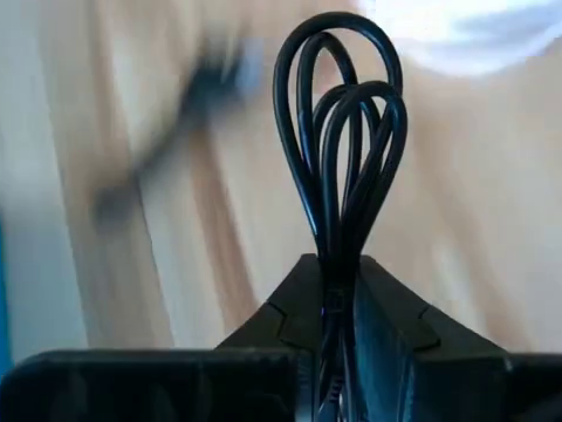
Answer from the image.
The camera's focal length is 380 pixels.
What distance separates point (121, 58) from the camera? 22.5 cm
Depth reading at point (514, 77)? 17.2 cm
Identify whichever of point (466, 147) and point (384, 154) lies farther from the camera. point (466, 147)
